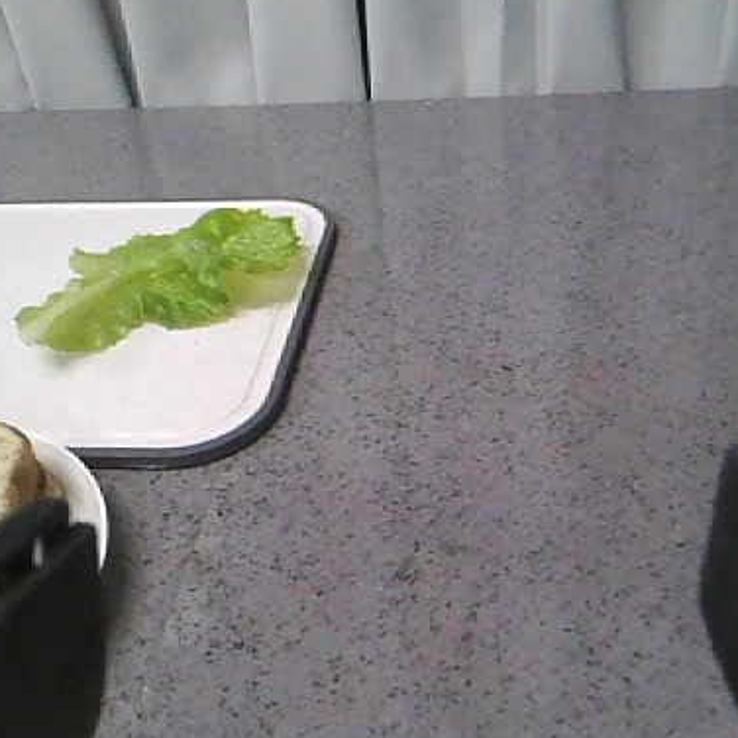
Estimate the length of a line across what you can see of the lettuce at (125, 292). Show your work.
Actual span ≈ 15.1 cm
Opposite edges: (19, 324), (299, 240)
Span in the image = √((299 − 19)² + (324 − 240)²) = 292 px
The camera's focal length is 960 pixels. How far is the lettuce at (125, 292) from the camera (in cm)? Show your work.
Distance = focal length × actual span / span in the image = 960 × 15.1 / 292 = 49.6 cm
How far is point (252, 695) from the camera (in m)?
0.323
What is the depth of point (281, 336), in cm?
49.0
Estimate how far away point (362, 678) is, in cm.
32.6
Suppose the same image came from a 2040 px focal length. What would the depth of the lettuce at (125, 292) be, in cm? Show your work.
Distance = focal length × actual span / span in the image = 2040 × 15.1 / 292 = 105.5 cm
